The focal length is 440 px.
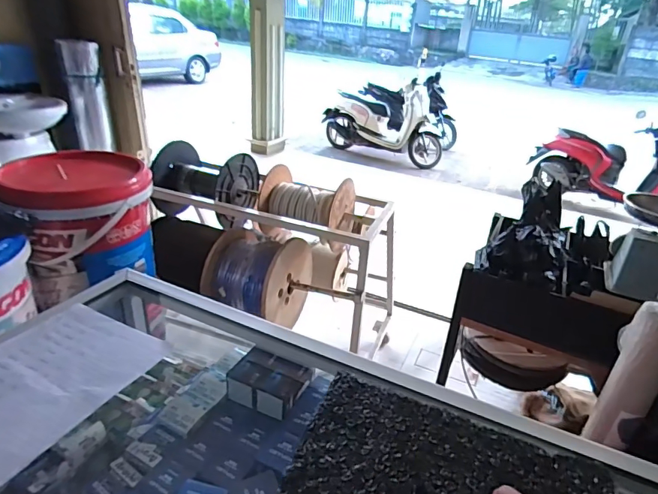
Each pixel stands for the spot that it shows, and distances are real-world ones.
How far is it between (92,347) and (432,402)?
440 millimetres

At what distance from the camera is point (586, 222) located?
1.782 meters

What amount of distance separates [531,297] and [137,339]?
1.314 m

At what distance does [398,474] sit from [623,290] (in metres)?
1.410

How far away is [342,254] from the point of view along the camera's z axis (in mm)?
2155

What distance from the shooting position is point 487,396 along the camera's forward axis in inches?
81.30

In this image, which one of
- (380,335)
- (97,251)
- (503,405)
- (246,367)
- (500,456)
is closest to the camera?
(500,456)

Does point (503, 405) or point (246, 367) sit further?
point (503, 405)

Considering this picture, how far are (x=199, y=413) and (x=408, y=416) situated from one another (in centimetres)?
27.6

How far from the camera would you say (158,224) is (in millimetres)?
1749

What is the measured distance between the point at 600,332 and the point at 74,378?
1.498 metres

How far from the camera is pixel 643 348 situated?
102.4 cm

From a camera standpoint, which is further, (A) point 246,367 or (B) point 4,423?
(A) point 246,367

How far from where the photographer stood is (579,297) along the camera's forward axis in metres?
1.415

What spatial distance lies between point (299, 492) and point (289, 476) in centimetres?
2.1

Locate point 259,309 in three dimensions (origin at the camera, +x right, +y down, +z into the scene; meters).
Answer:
(-0.219, 0.202, 1.432)

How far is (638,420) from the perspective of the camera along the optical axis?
44.35 inches

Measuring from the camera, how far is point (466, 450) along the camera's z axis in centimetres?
45.9

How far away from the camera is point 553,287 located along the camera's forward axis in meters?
1.452

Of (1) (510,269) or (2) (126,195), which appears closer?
(2) (126,195)

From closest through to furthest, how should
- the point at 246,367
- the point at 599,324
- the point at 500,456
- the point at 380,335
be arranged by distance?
the point at 500,456
the point at 246,367
the point at 599,324
the point at 380,335

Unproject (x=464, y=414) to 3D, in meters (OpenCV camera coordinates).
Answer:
(0.162, 0.199, 0.503)

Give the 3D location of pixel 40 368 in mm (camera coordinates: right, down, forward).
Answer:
(-343, 145, 554)
